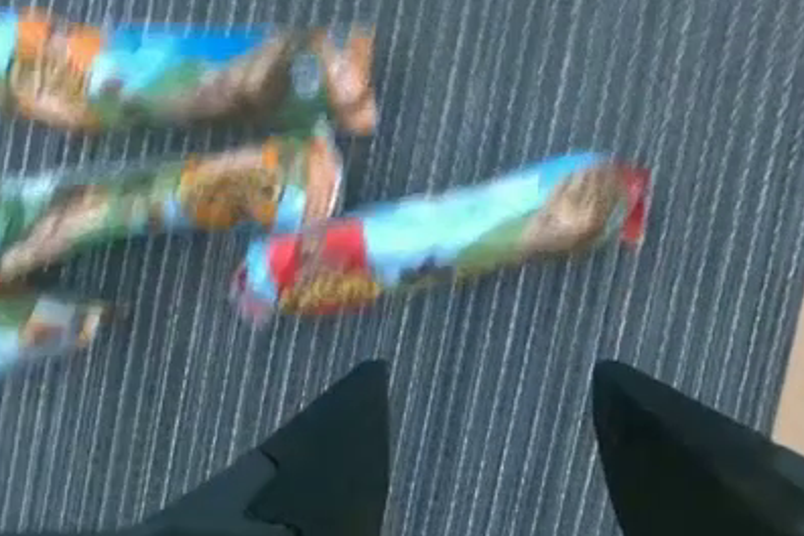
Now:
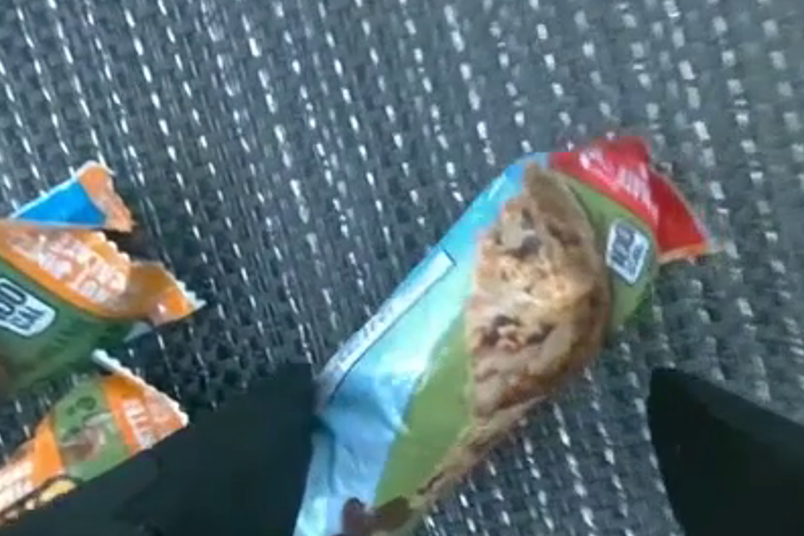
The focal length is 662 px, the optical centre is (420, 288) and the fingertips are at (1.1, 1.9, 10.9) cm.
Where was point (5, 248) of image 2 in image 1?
[318, 39]
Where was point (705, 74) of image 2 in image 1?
[668, 148]
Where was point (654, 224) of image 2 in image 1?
[628, 214]
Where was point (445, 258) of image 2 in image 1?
[534, 179]
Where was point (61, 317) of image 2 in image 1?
[318, 91]
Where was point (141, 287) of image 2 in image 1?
[358, 93]
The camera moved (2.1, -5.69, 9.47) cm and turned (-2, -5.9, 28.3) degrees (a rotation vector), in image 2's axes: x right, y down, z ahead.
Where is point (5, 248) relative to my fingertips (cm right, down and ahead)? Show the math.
Match in image 1: (318, 39)
Lens distortion: small
Corrected for the turn = (318, 39) rotated by (2, 5.9, -28.3) degrees = (273, 80)
Shift in x = 273 - 5 = 268 px
Pixels from centre = 273 - 420 = -147 px
Depth = (focal length * move right - pixels from centre * move ahead) / shift = (662 * 2.1 - (-147) * 9.47) / 268 = (1390.2 - (-1392.09)) / 268 = 2782.29 / 268 = 10.4 cm
Right of the camera = (x - centre x) * depth / focal length = (5 - 420) * 10.4 / 662 = -6.5 cm
Down from the camera = (y - centre y) * depth / focal length = (248 - 288) * 10.4 / 662 = -0.6 cm
Offset = (right, down, depth) - fingertips = (-6.5, -0.6, 10.4) - (1.1, 1.9, 10.9) = (-7.6, -2.5, -0.5) cm
Between the fingers? no
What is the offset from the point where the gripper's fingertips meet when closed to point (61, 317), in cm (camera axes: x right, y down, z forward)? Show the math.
Match in image 1: (318, 91)
Lens distortion: small
Corrected for the turn = (318, 91) rotated by (2, 5.9, -28.3) degrees = (298, 125)
Shift in x = 298 - 61 = 237 px
Pixels from centre = 298 - 420 = -122 px
Depth = (focal length * move right - pixels from centre * move ahead) / shift = (662 * 2.1 - (-122) * 9.47) / 237 = (1390.2 - (-1155.34)) / 237 = 2545.54 / 237 = 10.7 cm
Right of the camera = (x - centre x) * depth / focal length = (61 - 420) * 10.7 / 662 = -5.8 cm
Down from the camera = (y - centre y) * depth / focal length = (317 - 288) * 10.7 / 662 = 0.5 cm
Offset = (right, down, depth) - fingertips = (-5.8, 0.5, 10.7) - (1.1, 1.9, 10.9) = (-6.9, -1.4, -0.2) cm
Between the fingers? no
